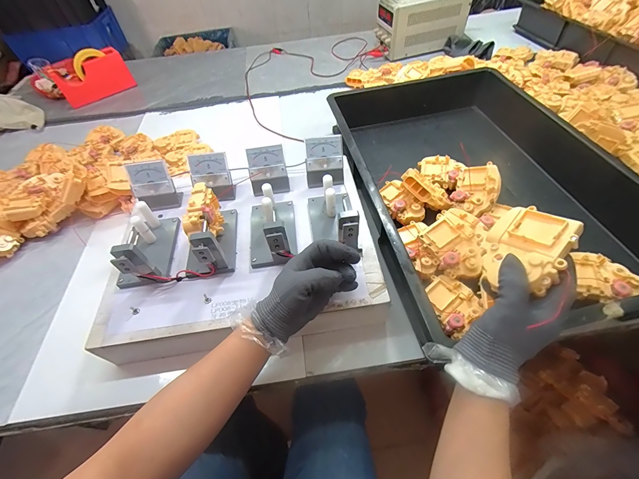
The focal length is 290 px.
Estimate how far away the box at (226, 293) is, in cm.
44.4
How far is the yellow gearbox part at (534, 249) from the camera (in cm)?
31.0
